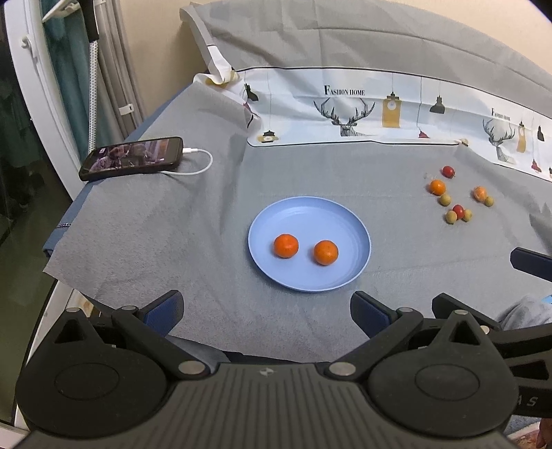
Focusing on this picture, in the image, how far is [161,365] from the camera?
0.198ft

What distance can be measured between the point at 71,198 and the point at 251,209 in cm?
92.2

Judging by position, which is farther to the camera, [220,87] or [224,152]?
[220,87]

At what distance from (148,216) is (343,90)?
64.7cm

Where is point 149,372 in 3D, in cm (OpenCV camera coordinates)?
(-3.1, 3.6, 5.4)

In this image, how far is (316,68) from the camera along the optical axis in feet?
2.018

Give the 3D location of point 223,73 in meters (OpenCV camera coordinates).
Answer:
(-0.106, -0.367, 0.510)

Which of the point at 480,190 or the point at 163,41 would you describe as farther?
the point at 163,41

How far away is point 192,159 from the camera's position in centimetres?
36.6

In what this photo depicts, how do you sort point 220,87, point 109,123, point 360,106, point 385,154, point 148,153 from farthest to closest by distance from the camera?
point 109,123 > point 360,106 > point 385,154 > point 220,87 > point 148,153

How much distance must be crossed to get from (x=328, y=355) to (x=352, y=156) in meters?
0.480

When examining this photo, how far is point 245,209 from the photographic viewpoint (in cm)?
48.0

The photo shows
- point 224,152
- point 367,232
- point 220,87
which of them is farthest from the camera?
point 220,87

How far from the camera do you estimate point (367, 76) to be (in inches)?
24.09

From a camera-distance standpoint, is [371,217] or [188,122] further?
[371,217]

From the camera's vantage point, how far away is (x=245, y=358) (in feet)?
0.956

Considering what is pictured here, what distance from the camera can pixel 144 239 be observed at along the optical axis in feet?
0.869

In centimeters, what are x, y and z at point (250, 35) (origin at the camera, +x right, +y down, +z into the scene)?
(-5.2, -54.8, 56.8)

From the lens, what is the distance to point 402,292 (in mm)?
357

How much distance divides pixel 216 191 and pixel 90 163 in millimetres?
216

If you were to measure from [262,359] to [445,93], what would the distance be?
87.0 cm

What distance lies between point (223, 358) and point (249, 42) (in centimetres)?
74.3

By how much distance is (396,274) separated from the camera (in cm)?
38.0
